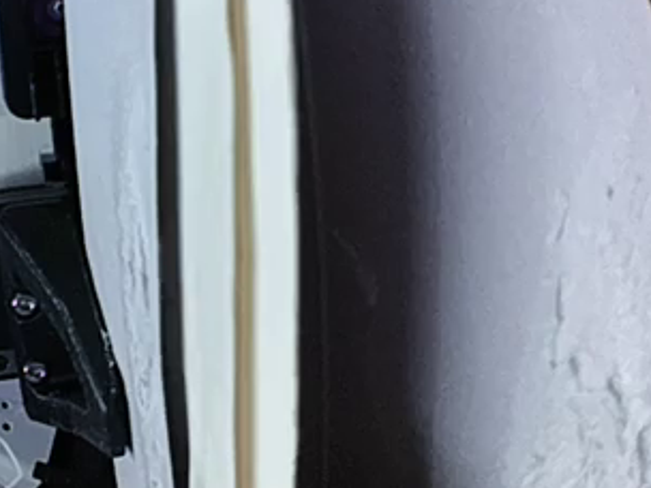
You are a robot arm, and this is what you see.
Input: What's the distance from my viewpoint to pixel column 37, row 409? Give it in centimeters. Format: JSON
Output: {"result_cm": 19.6}
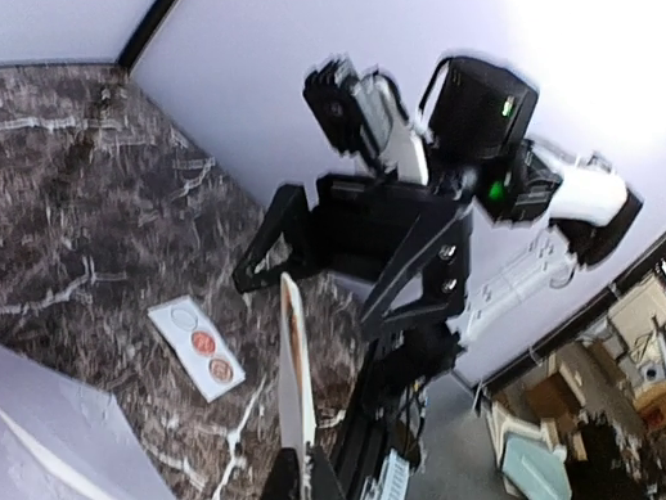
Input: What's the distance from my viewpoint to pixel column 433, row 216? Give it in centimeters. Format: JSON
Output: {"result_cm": 22.7}
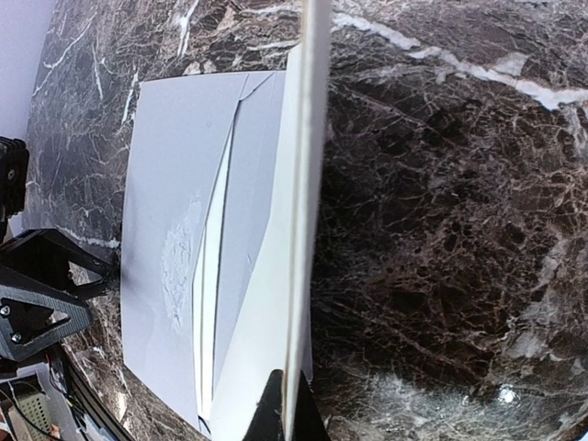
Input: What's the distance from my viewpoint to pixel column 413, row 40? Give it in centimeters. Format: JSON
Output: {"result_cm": 9.6}
